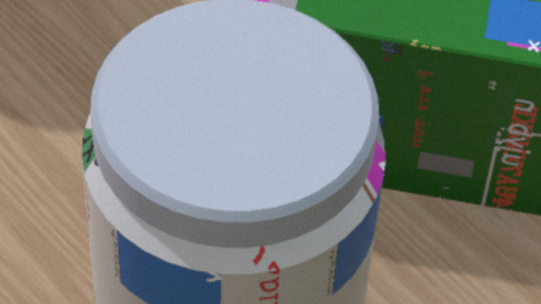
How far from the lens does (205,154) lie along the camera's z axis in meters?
0.431

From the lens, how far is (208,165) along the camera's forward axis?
42.8 cm

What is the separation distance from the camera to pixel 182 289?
44.2cm

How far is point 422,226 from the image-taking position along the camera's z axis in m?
0.573

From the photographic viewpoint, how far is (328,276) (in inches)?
17.70

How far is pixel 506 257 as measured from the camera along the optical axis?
1.857 feet

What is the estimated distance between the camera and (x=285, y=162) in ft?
1.410
